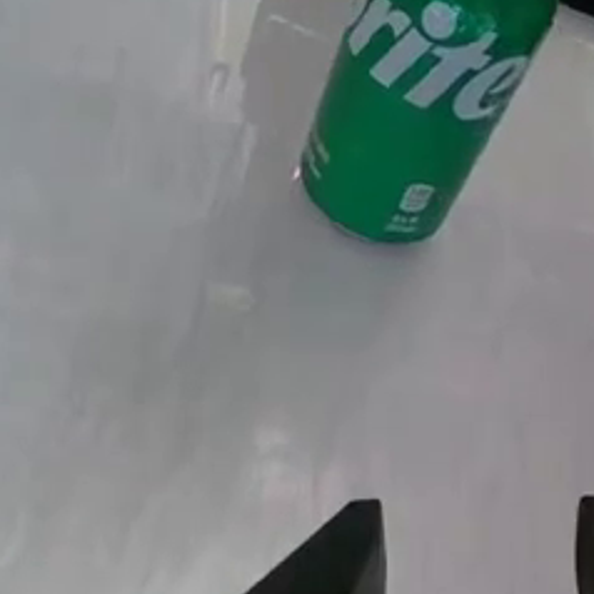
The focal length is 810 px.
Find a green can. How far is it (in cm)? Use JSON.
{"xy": [445, 33], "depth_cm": 26.0}
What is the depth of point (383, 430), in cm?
29.0
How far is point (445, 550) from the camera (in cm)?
27.2
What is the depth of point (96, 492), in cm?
23.9
